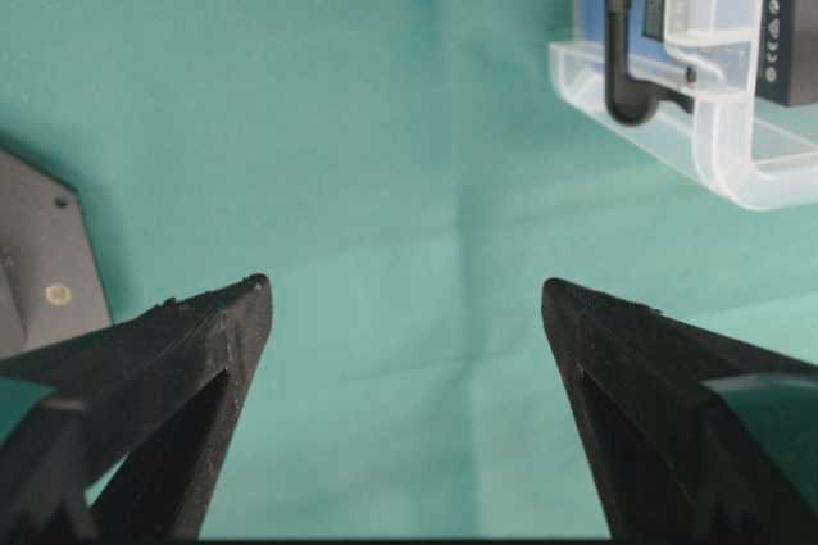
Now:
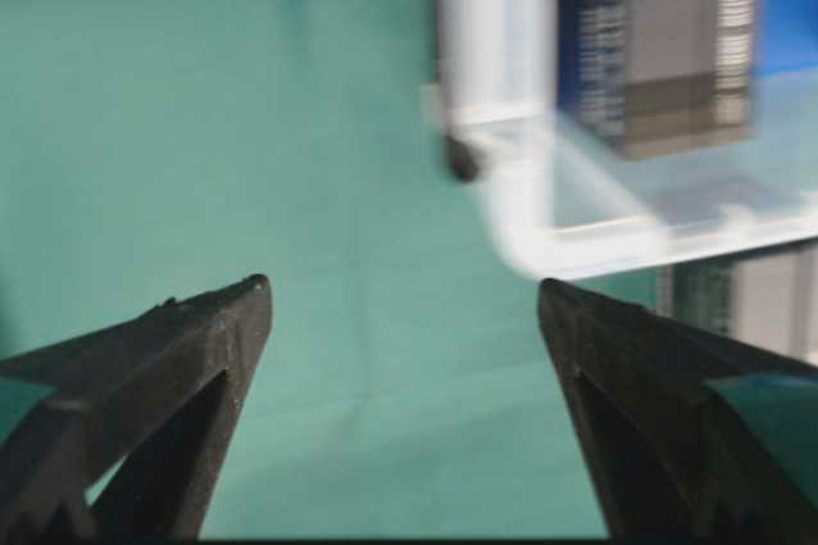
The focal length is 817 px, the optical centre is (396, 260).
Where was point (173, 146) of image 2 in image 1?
[307, 96]
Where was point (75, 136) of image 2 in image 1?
[211, 82]
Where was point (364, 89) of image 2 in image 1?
[495, 45]
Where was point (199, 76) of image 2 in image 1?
[339, 25]
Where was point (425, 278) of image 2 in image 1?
[535, 240]
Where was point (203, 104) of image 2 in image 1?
[340, 54]
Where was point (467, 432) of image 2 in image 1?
[561, 399]
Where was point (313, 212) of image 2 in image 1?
[435, 168]
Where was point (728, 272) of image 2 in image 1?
out of view
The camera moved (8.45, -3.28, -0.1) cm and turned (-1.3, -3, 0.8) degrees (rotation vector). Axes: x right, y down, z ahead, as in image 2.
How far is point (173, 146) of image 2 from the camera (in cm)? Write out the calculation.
Match in image 1: (307, 96)
Lens distortion: small
With the camera's turn undone = (307, 96) rotated by (1.3, 3, -0.8) degrees = (347, 78)
Disparity in x = 347 − 173 = 174 px
Pixels from centre = 347 − 396 = -49 px
Depth = (focal length × move right − pixels from centre × move ahead) / disparity = (817 × 8.45 − (-49) × (-0.1)) / 174 = (6903.65 − 4.9) / 174 = 6898.75 / 174 = 39.6 cm
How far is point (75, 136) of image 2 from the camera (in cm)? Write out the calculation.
Match in image 1: (211, 82)
Lens distortion: small
With the camera's turn undone = (211, 82) rotated by (1.3, 3, -0.8) degrees = (252, 67)
Disparity in x = 252 − 75 = 177 px
Pixels from centre = 252 − 396 = -144 px
Depth = (focal length × move right − pixels from centre × move ahead) / disparity = (817 × 8.45 − (-144) × (-0.1)) / 177 = (6903.65 − 14.4) / 177 = 6889.25 / 177 = 38.9 cm
